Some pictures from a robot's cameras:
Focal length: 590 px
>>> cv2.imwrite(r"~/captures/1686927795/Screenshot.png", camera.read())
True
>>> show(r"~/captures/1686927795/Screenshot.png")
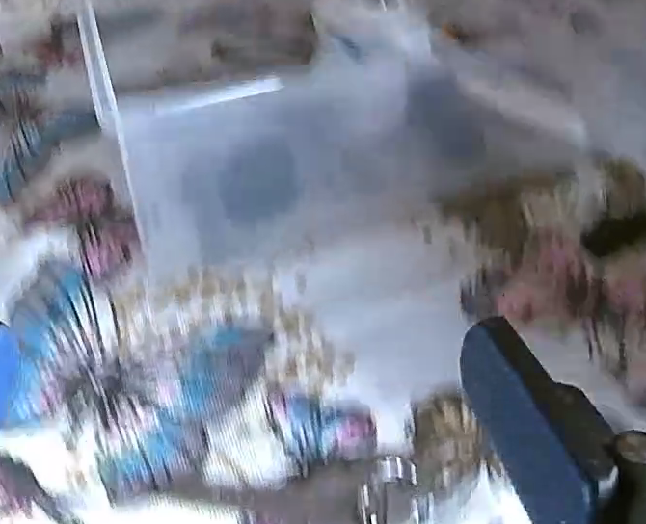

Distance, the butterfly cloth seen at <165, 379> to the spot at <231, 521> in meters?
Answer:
0.049 m.
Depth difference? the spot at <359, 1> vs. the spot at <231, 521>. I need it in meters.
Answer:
0.113 m.
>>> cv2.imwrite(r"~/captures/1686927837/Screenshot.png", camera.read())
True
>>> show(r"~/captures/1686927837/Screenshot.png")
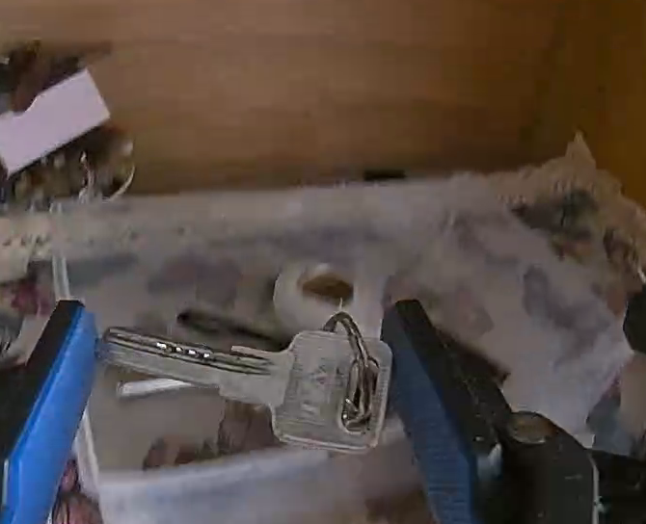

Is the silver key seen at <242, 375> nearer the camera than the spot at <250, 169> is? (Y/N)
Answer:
Y.
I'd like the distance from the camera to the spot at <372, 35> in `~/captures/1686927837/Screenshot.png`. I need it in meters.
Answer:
0.443 m.
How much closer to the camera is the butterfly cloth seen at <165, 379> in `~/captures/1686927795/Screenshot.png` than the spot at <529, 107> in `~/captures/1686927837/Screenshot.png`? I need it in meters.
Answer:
0.393 m.
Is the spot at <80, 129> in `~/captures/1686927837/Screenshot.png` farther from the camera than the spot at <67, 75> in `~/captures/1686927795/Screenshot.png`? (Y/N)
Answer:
Y.
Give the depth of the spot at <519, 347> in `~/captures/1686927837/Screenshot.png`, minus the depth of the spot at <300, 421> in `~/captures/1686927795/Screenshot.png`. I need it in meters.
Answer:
0.190 m.
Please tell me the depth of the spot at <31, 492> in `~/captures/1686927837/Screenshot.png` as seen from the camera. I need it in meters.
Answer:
0.072 m.
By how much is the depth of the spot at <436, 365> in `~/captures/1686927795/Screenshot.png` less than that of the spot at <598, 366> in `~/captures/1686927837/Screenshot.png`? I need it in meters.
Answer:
0.169 m.
